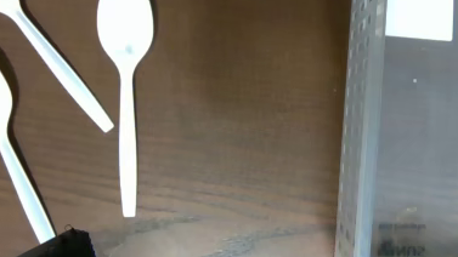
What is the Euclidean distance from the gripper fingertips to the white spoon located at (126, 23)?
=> The white spoon located at (126, 23) is 229 mm away.
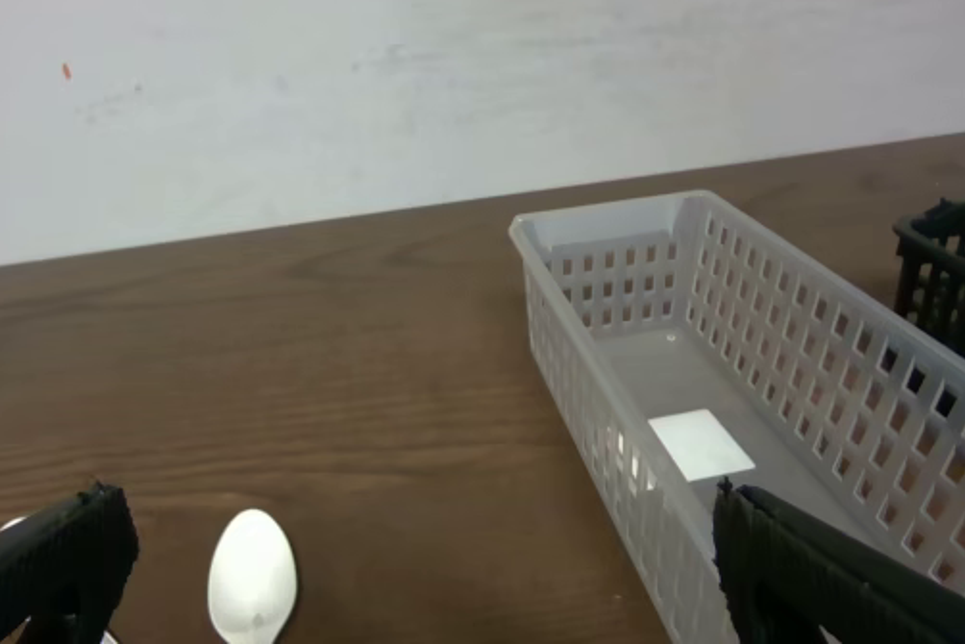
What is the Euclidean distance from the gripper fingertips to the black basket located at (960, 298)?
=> The black basket located at (960, 298) is 364 mm away.
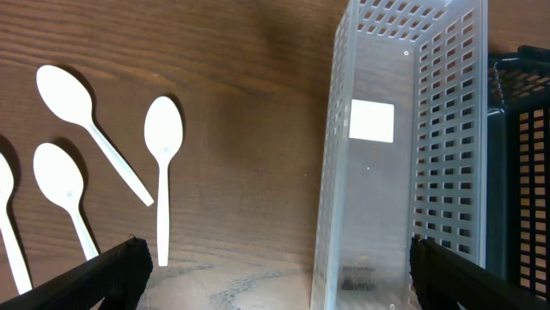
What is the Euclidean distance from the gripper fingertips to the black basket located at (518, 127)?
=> The black basket located at (518, 127) is 359 mm away.
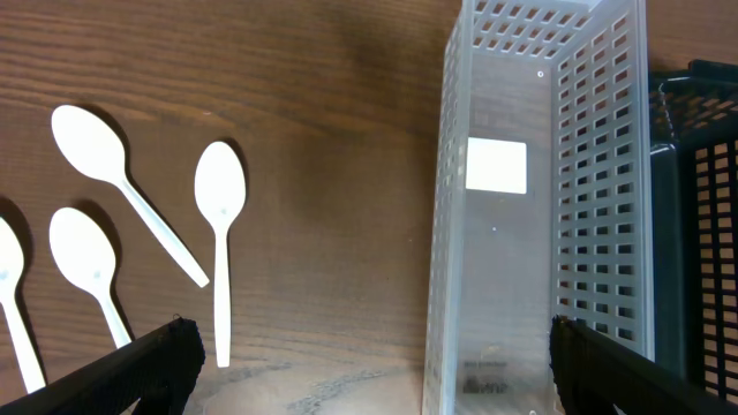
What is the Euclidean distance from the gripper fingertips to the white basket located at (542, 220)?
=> The white basket located at (542, 220) is 272 mm away.
